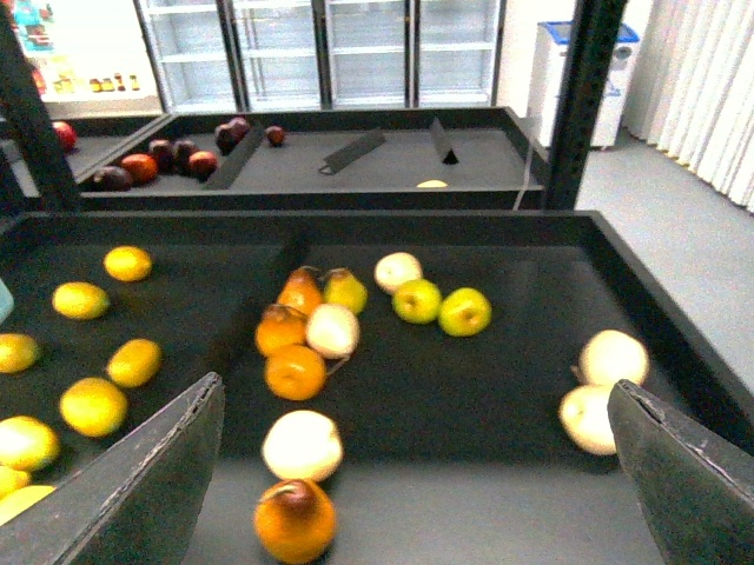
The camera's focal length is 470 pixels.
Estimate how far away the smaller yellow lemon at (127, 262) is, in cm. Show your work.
Physical size ≈ 6.7 cm
Edge pixels: (127, 246), (127, 281)
Apparent size = 281 − 246 = 35 px
Distance = focal length × physical size / apparent size = 470 × 6.7 / 35 = 90.0 cm
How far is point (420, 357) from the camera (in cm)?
70.0
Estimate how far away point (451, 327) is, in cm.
71.3
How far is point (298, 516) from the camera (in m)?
0.415
